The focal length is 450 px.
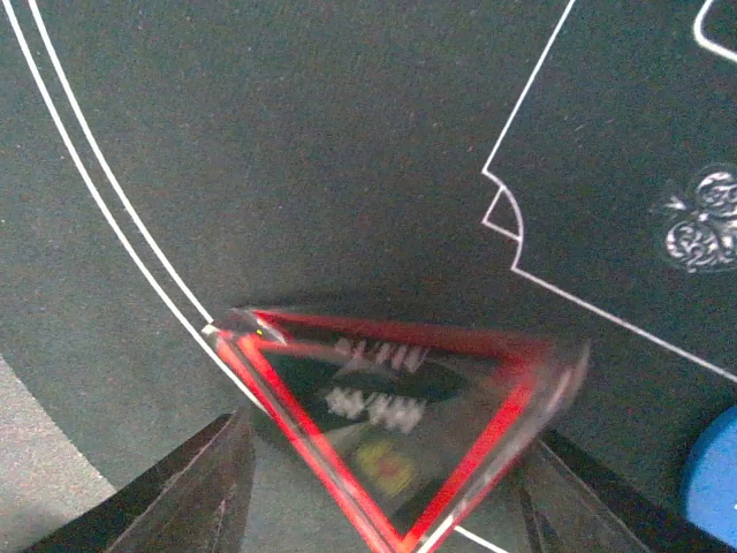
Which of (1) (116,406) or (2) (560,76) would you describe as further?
(1) (116,406)

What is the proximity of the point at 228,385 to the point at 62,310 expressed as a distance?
43 millimetres

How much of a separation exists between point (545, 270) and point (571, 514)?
0.144 feet

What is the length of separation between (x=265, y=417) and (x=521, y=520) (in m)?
0.057

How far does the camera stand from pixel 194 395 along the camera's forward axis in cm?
10.4

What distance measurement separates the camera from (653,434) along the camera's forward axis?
0.091 m

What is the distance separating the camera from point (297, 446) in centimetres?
10.0

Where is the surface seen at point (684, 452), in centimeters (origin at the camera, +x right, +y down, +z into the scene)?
(6.6, 3.6, 9.1)

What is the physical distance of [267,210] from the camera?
0.307 feet

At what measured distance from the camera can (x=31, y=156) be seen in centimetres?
9.8

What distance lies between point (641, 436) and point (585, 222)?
0.046 metres

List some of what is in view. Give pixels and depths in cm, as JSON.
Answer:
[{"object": "small red triangle", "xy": [390, 425], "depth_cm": 8.9}]

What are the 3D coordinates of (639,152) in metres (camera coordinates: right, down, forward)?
(0.051, -0.023, 0.082)

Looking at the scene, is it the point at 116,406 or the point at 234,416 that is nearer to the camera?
the point at 234,416

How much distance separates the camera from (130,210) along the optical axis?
9.8cm

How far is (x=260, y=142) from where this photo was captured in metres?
0.091

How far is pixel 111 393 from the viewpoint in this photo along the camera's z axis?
0.352 ft
